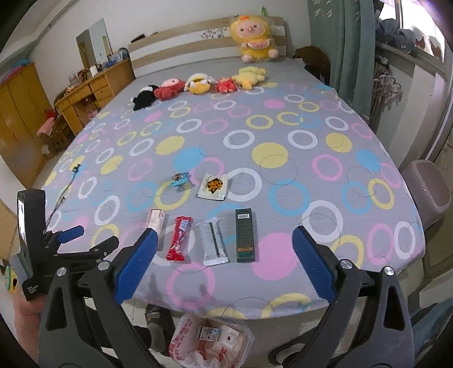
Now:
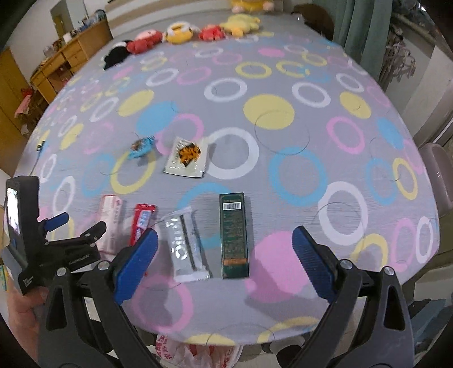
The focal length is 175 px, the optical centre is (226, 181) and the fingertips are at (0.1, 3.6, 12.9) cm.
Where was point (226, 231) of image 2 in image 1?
[239, 231]
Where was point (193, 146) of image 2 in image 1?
[217, 180]
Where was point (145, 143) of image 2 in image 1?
[183, 176]
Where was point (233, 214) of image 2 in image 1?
[244, 220]
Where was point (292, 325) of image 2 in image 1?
[288, 300]
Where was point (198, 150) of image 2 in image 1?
[221, 182]
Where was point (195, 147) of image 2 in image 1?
[219, 181]
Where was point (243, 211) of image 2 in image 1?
[250, 219]
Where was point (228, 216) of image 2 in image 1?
[241, 222]
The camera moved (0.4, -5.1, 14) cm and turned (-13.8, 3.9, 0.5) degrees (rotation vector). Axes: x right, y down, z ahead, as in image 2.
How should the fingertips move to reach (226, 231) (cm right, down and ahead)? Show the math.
In image 1: (239, 231)
Lens distortion: small
With the camera's turn undone = (239, 231) rotated by (13.8, -3.9, -0.5) degrees = (227, 187)
Parallax in y = 187 - 231 = -44 px
Pixels from centre = 187 - 181 = 6 px
Depth = (focal length * move down - pixels from centre * move ahead) / parallax = (175 * (-5.1) - 6 * 14) / (-44) = (-892.5 - 84) / (-44) = -976.5 / (-44) = 22.2 cm
Right of the camera ~ -0.1 cm
Down from the camera ~ 6.5 cm
From the fingertips = (right, down, depth) - fingertips = (-0.1, 6.5, 22.2) - (0.1, 3.6, 12.9) = (-0.2, 2.9, 9.3) cm
If I closed now, would that point be between the fingertips? no
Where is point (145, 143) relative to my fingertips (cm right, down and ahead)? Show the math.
In image 1: (183, 176)
Lens distortion: too large to triangulate
Depth by eye ~ 28.9 cm
Right of the camera ~ -14.8 cm
Down from the camera ~ -7.0 cm
From the fingertips = (right, down, depth) - fingertips = (-14.8, -7.0, 28.9) - (0.1, 3.6, 12.9) = (-14.9, -10.6, 16.0) cm
If I closed now, would that point be between the fingertips? no
